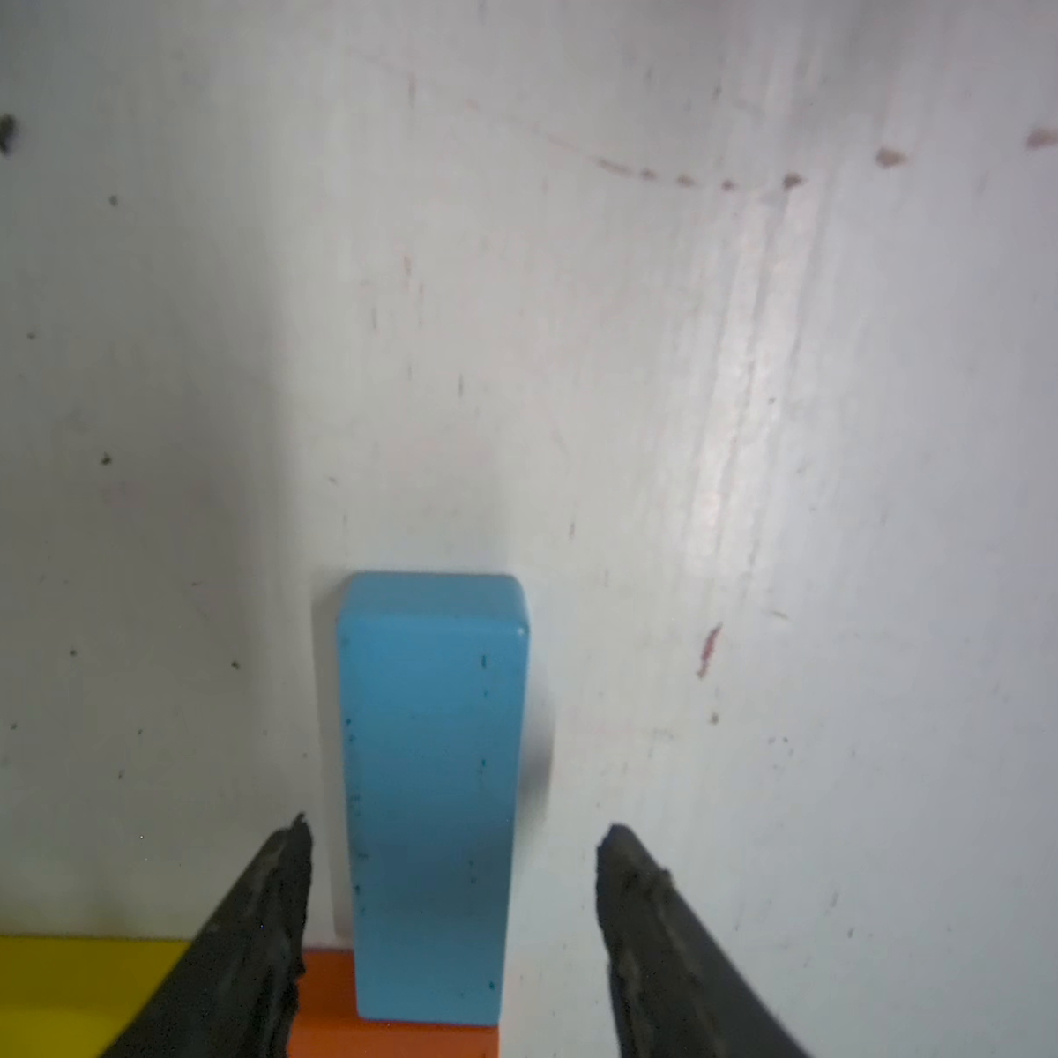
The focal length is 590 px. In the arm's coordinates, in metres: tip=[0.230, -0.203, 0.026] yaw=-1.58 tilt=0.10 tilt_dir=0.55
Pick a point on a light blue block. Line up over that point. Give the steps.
Light blue block: at (432, 798)
Going straight down, the gripper lands at: (456, 825)
Gap right in the picture ≈ -0.004 m
Gap up in the picture ≈ 0.005 m
Picture right, in the arm's axes = (cos(yaw), sin(yaw)) = (cos(-1.58), sin(-1.58)) = (-0.009, -1.000)
Picture up, in the arm's axes = (-sin(yaw), cos(yaw)) = (1.000, -0.009)
Move = gap right · picture right + gap up · picture up = -0.004 · (-0.009, -1.000) + 0.005 · (1.000, -0.009) = (0.005, 0.004) m
New position = tip + move = (0.230, -0.203) + (0.005, 0.004) = (0.235, -0.199) m
Distance to move = √(0.005² + 0.004²) = 0.006 m
Already lined up (within 0.02 m)? 0.006 < 0.02, so yes
